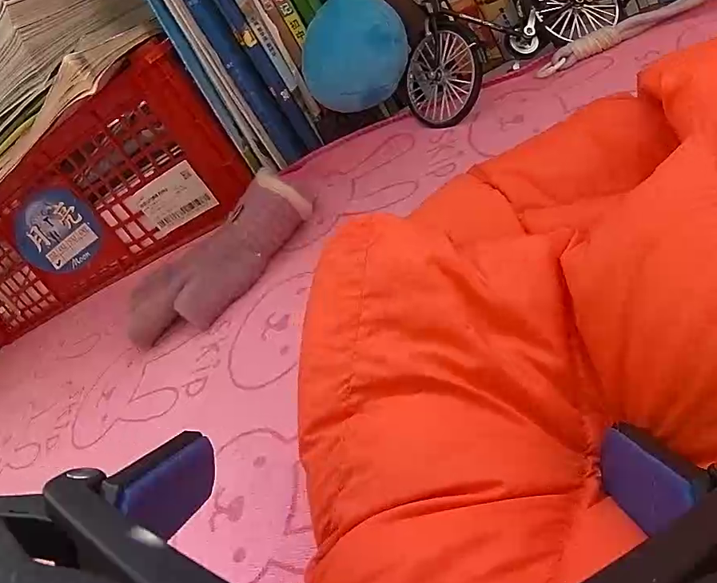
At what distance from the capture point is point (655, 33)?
0.31m

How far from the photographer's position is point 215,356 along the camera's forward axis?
297mm

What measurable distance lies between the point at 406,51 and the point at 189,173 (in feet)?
0.57

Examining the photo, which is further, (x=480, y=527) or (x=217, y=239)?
(x=217, y=239)

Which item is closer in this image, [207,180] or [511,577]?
[511,577]

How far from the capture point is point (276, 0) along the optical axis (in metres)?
0.36

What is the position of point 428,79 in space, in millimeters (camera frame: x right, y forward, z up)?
(42, 359, 134)

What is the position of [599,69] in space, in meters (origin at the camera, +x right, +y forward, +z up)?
(0.139, 0.313, 0.131)

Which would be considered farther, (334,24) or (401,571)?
(334,24)

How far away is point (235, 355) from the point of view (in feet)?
0.95

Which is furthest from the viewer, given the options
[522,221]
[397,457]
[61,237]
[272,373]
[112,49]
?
[61,237]

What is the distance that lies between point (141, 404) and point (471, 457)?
21.9cm

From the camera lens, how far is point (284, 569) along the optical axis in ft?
0.59

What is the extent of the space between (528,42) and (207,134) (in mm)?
220

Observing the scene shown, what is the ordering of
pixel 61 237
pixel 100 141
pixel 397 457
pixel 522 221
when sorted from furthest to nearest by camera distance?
pixel 61 237 > pixel 100 141 > pixel 522 221 > pixel 397 457

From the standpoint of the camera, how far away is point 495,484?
0.14 m

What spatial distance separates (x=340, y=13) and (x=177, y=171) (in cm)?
16.3

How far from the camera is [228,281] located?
12.83 inches

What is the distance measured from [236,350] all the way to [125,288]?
20.0 centimetres

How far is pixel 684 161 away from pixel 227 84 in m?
0.33

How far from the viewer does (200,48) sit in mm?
367

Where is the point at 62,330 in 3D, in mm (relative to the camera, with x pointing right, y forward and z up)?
(-253, 465, -33)

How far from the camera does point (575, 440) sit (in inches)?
5.64
